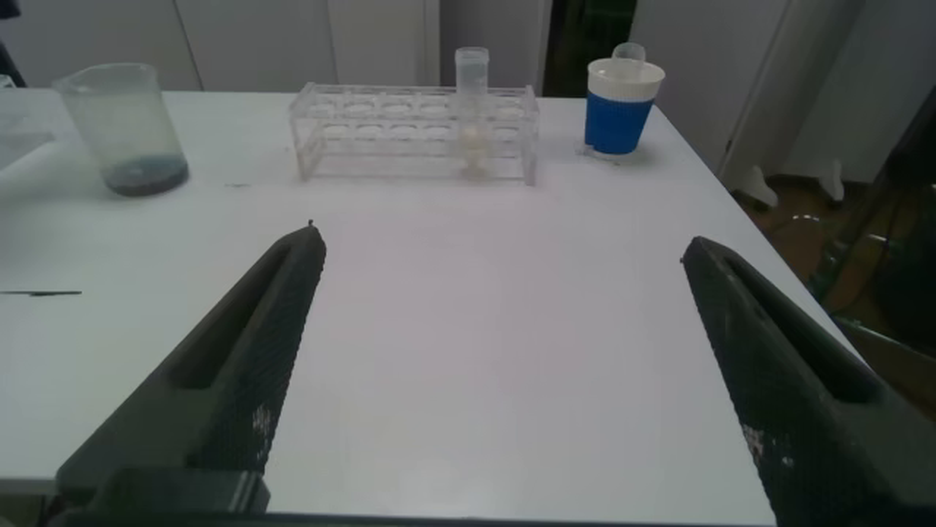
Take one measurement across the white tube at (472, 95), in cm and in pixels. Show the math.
Actual size: about 12.4 cm
Edge pixels: (471, 47), (475, 178)
Size in the image = sqrt((475 - 471)^2 + (178 - 47)^2) = 131 px
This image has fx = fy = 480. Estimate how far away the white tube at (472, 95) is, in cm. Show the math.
Distance from the camera = focal length * actual size / size in the image = 480 * 12.4 / 131 = 45.4 cm
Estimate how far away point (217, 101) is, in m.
0.641
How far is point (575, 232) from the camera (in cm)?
41.9
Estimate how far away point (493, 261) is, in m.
0.388
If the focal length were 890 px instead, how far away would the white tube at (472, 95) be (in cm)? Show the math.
Distance from the camera = focal length * actual size / size in the image = 890 * 12.4 / 131 = 84.2 cm
